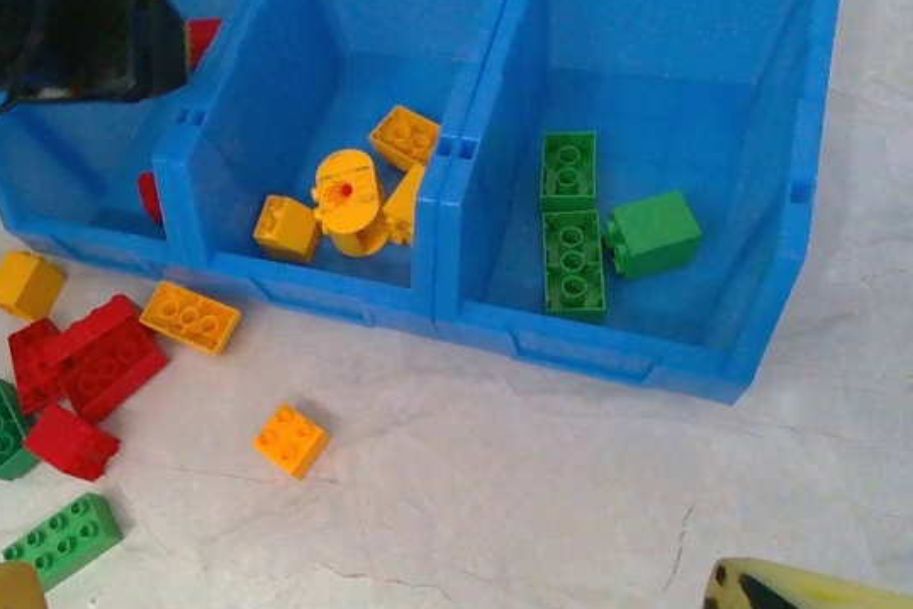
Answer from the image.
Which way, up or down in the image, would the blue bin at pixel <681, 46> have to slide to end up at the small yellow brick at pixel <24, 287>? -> down
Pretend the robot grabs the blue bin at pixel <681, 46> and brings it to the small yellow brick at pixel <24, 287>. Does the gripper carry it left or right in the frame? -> left
